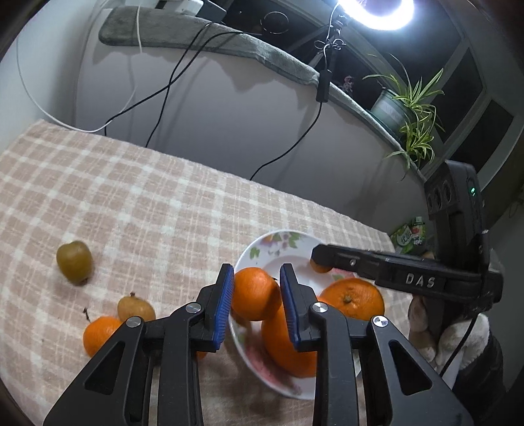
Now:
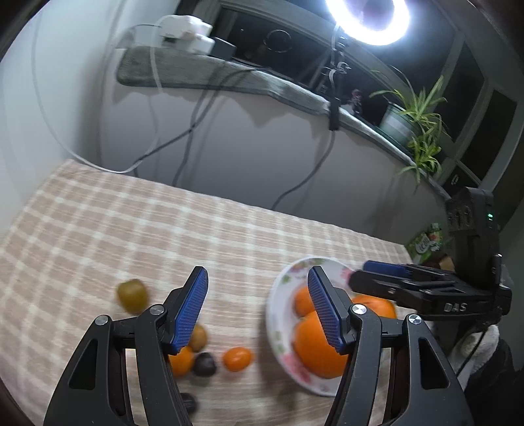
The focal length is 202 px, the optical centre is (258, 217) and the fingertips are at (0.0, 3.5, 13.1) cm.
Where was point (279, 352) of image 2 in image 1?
[239, 343]
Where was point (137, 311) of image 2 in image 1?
[78, 279]
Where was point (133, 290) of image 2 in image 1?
[73, 253]
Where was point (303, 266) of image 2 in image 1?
[276, 240]
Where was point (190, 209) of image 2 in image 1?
[154, 169]
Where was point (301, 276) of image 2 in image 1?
[273, 251]
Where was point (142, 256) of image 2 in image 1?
[93, 216]
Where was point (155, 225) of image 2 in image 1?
[112, 183]
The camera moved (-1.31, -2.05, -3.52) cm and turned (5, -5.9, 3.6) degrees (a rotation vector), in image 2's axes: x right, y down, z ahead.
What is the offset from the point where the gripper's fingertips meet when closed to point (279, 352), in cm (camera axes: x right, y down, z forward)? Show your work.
Same point in image 1: (239, 343)
Lens distortion: too large to triangulate
Estimated depth ~ 15.0 cm
Right of the camera ~ 1.8 cm
Down from the camera ~ 11.9 cm
From the fingertips = (right, down, depth) - fingertips = (1.8, 11.9, 15.0) - (0.0, 3.5, 13.1) = (1.8, 8.4, 1.9) cm
Between the fingers? no
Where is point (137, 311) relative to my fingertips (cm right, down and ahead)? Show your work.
Same point in image 1: (78, 279)
Lens distortion: too large to triangulate
Estimated depth ~ 14.7 cm
Right of the camera ~ -11.1 cm
Down from the camera ~ 8.6 cm
From the fingertips = (right, down, depth) - fingertips = (-11.1, 8.6, 14.7) - (0.0, 3.5, 13.1) = (-11.1, 5.1, 1.6) cm
Between the fingers? no
